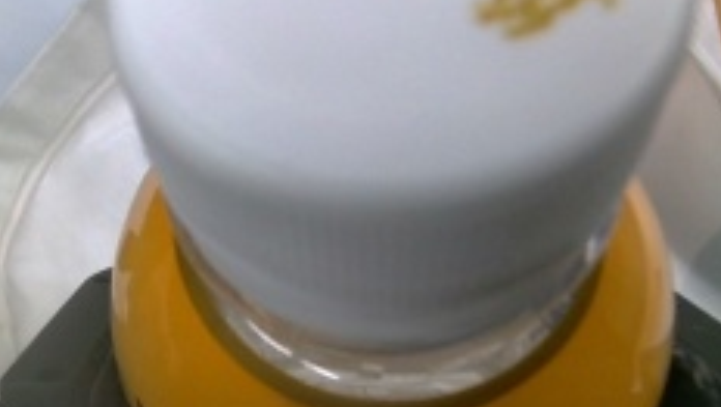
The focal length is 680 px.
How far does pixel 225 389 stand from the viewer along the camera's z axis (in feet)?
0.211

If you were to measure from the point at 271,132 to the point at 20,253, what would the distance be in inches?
9.11

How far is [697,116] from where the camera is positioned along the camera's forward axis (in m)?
0.214

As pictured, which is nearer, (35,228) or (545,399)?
(545,399)

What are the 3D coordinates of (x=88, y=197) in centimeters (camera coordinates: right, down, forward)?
(-10.0, -0.2, 24.3)

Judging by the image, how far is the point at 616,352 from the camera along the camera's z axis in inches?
2.74

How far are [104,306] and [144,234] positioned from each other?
1.7 cm

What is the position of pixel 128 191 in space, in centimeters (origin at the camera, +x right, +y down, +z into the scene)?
(-8.3, -0.4, 23.8)

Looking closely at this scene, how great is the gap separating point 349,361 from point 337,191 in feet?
0.075

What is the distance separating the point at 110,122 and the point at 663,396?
218mm

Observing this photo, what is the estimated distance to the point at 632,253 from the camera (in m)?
0.074

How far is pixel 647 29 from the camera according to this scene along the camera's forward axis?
4.4 centimetres

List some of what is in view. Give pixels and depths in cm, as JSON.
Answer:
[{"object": "white cap", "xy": [408, 91], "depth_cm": 4.3}]

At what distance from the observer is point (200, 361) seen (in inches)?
2.57

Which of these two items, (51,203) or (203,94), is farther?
(51,203)

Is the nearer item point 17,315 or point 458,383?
point 458,383

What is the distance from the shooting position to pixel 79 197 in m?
0.244

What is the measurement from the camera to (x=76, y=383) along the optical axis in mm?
69
